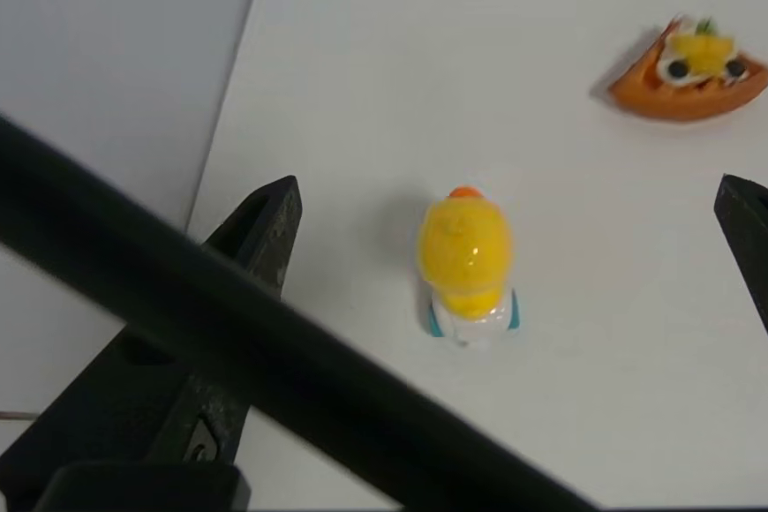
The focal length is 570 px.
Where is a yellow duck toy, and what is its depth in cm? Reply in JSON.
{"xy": [465, 250], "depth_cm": 28.3}
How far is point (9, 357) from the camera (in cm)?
29.8
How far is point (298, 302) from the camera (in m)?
0.39
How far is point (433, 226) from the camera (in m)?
0.29
